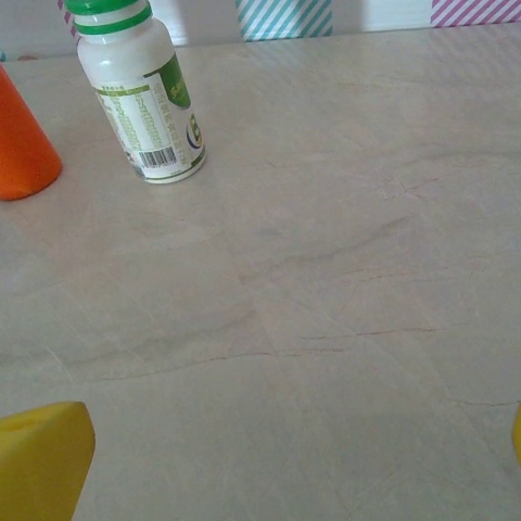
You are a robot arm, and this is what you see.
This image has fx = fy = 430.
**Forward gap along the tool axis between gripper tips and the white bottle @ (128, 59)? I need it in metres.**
Approx. 0.172 m.

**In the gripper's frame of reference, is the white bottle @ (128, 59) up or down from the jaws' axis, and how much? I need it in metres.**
It's 0.070 m up in the gripper's frame.

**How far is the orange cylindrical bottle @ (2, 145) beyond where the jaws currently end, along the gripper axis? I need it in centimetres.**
Estimated 19.4 cm.

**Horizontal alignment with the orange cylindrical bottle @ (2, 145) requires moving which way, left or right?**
Left, no doubt.

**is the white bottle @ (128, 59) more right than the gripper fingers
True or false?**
False.

